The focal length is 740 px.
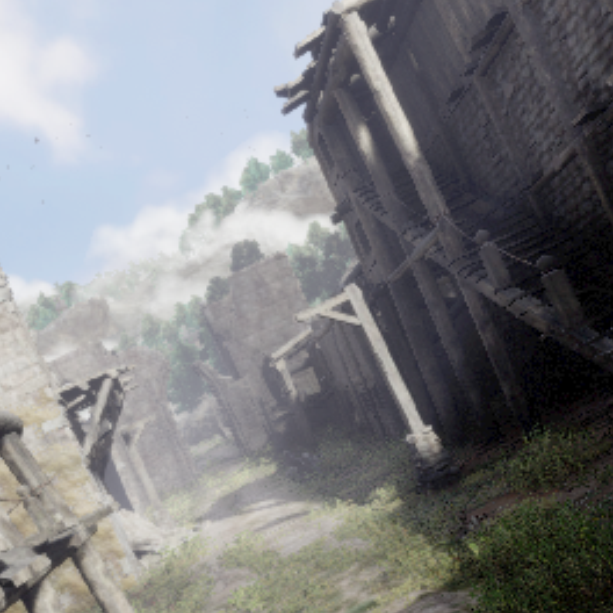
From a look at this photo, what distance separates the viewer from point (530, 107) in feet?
54.1

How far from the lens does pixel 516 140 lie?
17.4m

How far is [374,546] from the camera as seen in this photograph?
11.7m

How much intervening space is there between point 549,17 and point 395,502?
9.53 meters

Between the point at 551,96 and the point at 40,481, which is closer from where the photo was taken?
the point at 40,481

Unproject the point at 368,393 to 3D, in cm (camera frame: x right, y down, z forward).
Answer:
(222, 347, 2819)

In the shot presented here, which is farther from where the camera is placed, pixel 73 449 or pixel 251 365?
pixel 251 365

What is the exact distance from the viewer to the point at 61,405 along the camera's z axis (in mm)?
22675

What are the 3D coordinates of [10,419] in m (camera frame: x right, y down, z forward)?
(-4.96, 1.91, 11.88)

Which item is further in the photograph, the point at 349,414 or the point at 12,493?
the point at 349,414

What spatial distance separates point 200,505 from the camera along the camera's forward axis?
109 ft

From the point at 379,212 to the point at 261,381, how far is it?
2761cm

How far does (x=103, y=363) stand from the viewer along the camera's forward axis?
4538cm

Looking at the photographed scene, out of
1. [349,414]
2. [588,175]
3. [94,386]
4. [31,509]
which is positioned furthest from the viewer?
[349,414]

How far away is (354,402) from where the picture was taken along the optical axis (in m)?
32.2

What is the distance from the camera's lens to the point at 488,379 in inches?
1034

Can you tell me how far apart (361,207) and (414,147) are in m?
4.62

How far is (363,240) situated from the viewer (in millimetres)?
23393

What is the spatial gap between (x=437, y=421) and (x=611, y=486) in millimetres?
13305

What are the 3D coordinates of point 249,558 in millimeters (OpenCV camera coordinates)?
(-1315, 5748, 16069)

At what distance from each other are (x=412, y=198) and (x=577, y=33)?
652 centimetres

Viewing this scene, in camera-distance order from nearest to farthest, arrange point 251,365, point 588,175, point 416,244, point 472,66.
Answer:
point 588,175, point 472,66, point 416,244, point 251,365

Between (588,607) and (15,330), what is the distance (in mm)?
19288
